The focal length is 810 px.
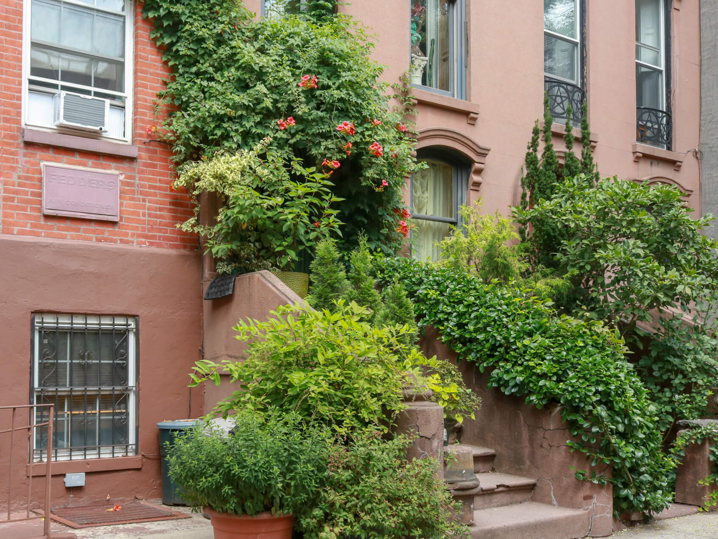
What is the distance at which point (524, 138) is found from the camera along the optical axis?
11.5m

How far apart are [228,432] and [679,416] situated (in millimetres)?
5255

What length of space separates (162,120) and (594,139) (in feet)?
21.7

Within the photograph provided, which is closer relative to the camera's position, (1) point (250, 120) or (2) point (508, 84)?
(1) point (250, 120)

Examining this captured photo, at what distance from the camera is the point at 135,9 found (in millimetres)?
8502

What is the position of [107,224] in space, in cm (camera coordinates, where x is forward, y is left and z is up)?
(807, 250, 45)

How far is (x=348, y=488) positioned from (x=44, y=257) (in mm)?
3874

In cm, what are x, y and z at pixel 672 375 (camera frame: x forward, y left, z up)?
(897, -345, -116)

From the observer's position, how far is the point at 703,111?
1388 centimetres

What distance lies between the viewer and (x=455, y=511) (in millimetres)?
6078

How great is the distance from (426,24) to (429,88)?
88 centimetres

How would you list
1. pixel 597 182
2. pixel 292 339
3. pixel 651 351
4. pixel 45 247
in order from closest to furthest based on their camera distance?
pixel 292 339, pixel 45 247, pixel 651 351, pixel 597 182

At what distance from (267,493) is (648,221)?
217 inches

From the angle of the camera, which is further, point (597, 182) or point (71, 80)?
point (597, 182)

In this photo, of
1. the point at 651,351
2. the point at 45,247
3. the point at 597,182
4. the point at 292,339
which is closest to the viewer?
the point at 292,339

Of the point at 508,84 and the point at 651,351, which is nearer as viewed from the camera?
the point at 651,351

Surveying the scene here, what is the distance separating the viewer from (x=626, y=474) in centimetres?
720

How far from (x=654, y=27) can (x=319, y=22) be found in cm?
692

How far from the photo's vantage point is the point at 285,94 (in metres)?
8.54

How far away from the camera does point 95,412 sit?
7.84 m

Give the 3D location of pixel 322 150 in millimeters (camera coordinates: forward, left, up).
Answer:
(8516, 387, 1254)

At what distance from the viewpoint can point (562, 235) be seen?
10.1m

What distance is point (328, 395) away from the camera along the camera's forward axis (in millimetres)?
5933
